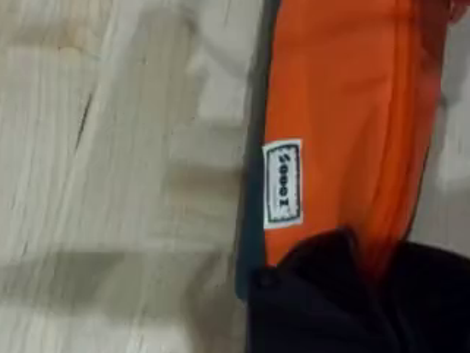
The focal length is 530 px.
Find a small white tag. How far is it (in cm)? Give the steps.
Location: (281, 151)
Opposite edges: (283, 141), (283, 226)
Size in the image = 226 - 141 = 85 px
Actual size: about 3.4 cm
Depth = focal length * actual size / size in the image = 530 * 3.4 / 85 = 21.2 cm
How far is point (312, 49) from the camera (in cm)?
21.0
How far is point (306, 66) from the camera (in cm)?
21.0
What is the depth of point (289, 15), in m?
0.223
